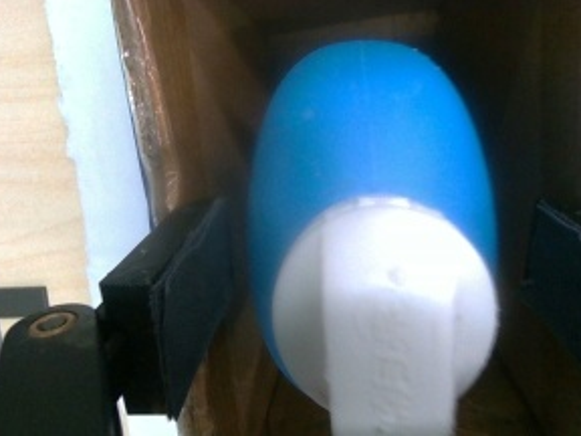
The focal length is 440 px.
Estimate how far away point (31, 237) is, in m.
0.29
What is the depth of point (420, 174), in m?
0.07
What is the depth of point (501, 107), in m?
0.14
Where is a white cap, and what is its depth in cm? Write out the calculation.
Location: (386, 309)
Opposite edges: (273, 316), (495, 316)
Span in pixels = 495 - 273 = 222 px
Real span: about 2.9 cm
Depth = focal length * real span / span in pixels = 440 * 2.9 / 222 = 5.7 cm
